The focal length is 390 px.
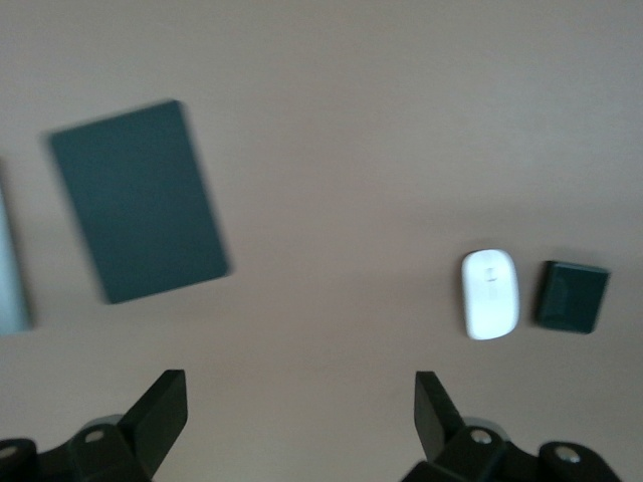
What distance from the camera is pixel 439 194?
454 millimetres

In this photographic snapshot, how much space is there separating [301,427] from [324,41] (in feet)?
1.53

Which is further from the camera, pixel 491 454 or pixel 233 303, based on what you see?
pixel 233 303

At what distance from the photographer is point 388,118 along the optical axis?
1.437ft

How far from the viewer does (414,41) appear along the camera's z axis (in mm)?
425

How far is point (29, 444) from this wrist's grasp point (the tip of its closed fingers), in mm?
93

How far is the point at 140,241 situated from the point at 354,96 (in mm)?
297

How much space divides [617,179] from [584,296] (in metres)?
0.14

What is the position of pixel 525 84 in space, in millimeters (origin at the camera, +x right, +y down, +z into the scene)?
(227, -181, 435)

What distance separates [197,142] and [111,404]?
0.35 metres

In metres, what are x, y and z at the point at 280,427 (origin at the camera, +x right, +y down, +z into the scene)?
(-0.056, 0.235, 0.500)

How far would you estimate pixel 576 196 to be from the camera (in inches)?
17.99

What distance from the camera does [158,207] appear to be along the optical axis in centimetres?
44.7

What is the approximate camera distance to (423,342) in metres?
0.49

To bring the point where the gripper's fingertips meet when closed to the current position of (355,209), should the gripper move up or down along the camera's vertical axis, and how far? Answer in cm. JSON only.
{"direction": "up", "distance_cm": 10.4}

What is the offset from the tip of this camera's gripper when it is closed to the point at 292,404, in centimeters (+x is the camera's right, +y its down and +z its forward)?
(-3.0, 14.0, 33.1)

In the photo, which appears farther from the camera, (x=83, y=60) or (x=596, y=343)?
(x=596, y=343)

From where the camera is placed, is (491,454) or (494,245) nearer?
(491,454)

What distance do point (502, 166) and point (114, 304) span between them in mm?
490

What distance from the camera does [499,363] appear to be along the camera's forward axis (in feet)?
1.62

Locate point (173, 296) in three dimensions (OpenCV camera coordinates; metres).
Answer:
(-0.182, 0.062, 0.468)

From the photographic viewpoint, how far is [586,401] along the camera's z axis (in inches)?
19.82

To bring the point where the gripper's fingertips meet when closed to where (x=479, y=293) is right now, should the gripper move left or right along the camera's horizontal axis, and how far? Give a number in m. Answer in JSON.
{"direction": "right", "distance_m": 0.189}

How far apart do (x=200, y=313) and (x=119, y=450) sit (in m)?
0.39

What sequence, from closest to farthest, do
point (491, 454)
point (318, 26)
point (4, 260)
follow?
point (491, 454) → point (318, 26) → point (4, 260)

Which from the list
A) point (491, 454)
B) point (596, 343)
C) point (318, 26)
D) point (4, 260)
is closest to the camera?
point (491, 454)

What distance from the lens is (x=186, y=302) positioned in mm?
469
